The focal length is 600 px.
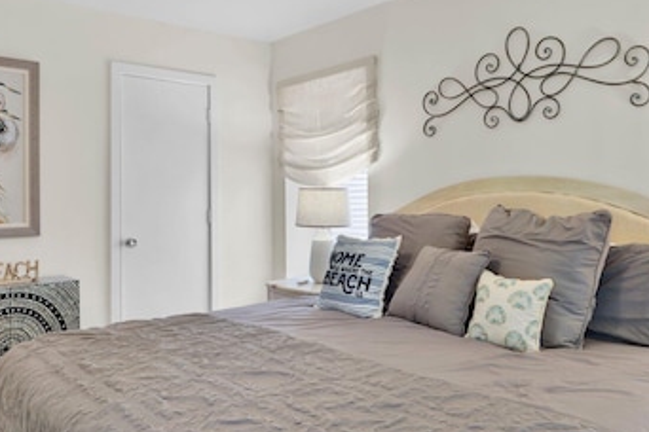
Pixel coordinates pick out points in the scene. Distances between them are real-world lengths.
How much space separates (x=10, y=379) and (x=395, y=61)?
275 centimetres

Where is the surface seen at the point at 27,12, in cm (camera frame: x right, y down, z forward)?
(-182, -125, 357)

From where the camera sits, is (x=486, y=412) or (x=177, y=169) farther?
(x=177, y=169)

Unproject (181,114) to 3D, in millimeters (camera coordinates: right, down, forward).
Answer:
(-1037, -734, 4269)

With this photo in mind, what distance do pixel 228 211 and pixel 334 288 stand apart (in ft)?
6.05

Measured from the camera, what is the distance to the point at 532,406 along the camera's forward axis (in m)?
1.56

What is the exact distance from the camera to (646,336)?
219 centimetres

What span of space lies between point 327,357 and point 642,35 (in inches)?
77.7

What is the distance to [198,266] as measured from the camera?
14.4ft

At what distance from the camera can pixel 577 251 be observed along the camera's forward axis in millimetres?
2315

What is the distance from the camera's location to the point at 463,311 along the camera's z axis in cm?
243

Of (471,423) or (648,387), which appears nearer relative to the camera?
(471,423)

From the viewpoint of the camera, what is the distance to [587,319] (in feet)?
7.32

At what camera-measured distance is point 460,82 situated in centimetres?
337

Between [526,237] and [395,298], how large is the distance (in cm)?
62

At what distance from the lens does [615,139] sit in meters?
2.74

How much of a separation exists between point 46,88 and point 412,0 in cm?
232

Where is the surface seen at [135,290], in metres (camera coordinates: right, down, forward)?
(-1.30, 0.51, 4.08)

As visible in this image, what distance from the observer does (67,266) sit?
378 cm

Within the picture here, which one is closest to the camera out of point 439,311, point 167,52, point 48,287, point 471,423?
point 471,423

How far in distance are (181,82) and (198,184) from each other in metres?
0.75

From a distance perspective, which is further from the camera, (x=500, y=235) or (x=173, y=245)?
(x=173, y=245)

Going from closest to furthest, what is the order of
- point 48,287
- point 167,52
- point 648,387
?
point 648,387
point 48,287
point 167,52
